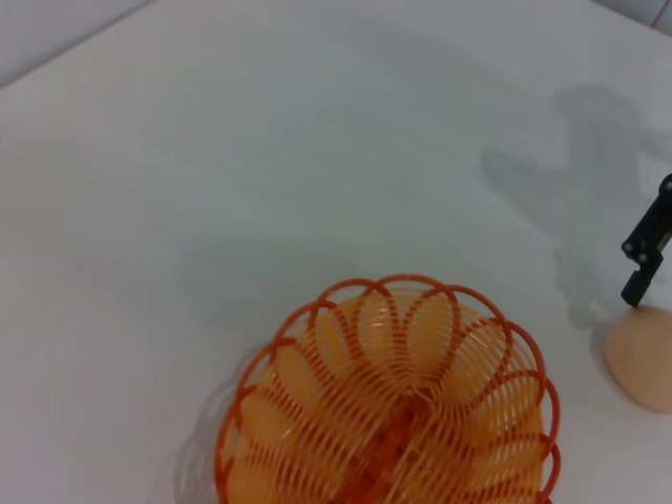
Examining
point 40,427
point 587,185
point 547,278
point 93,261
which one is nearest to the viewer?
point 40,427

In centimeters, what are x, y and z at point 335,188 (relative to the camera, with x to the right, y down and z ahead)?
(0.4, -4.5, 42.9)

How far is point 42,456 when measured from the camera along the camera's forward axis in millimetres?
276

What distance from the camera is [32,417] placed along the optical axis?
285 millimetres

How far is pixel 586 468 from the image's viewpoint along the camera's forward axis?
335 millimetres

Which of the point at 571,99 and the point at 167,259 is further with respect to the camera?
the point at 571,99

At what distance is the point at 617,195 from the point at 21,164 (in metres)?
0.422

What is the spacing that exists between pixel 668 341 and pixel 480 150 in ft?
0.642

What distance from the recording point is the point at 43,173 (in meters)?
0.377

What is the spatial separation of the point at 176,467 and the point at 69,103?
0.843ft

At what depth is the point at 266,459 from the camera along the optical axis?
0.885ft

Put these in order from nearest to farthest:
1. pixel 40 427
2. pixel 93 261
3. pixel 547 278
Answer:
pixel 40 427
pixel 93 261
pixel 547 278

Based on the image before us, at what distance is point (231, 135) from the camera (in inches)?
17.26

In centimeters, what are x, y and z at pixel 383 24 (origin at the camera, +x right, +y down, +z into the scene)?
(5.0, -21.1, 58.8)

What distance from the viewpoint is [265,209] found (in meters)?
0.401

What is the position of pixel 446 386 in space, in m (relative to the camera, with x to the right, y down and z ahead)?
(0.059, 0.066, 0.321)

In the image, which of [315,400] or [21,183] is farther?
[21,183]

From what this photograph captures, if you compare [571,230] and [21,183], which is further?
[571,230]

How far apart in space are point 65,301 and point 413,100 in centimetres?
31.6

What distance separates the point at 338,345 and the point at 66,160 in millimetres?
208

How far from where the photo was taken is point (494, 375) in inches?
12.56

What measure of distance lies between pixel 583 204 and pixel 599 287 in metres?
0.081

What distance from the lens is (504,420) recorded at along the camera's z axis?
0.990 feet
